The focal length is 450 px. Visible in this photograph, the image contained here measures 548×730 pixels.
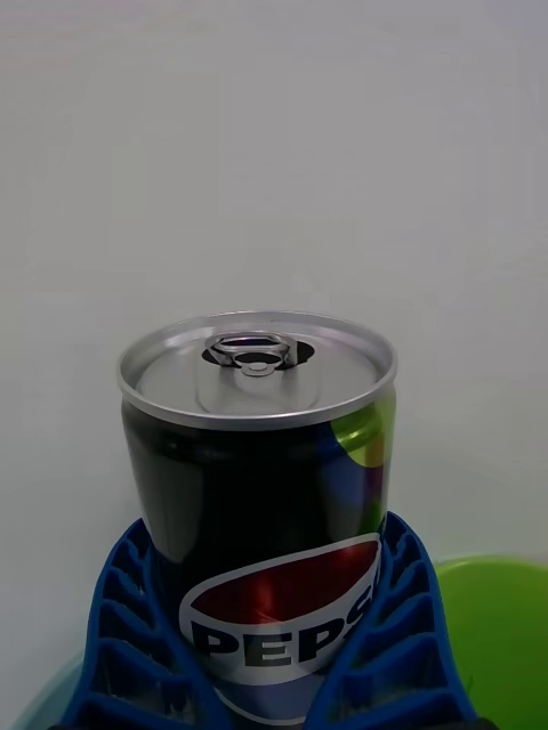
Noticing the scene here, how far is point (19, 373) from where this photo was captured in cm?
17.4

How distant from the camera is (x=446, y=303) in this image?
0.688 feet

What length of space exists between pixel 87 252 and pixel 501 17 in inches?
7.31

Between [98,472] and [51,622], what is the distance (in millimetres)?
87

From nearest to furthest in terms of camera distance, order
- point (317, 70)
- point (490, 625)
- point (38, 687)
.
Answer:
point (317, 70) < point (38, 687) < point (490, 625)

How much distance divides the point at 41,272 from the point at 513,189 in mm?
201

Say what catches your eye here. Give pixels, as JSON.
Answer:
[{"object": "aluminum can", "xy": [259, 502]}]

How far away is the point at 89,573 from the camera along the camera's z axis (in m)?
0.212

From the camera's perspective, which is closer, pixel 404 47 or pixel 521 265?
pixel 404 47

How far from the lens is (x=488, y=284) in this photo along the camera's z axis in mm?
212

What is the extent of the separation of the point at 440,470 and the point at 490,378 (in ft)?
0.187

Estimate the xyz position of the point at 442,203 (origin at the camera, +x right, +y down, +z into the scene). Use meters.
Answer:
(0.074, -0.071, 0.193)

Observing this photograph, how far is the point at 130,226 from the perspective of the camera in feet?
0.546

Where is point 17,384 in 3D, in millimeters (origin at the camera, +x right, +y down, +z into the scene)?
(-100, 7, 175)

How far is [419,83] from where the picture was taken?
0.175m

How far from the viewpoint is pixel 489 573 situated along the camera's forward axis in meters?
0.276

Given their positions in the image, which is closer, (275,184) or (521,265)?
(275,184)

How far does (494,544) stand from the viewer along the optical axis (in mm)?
280
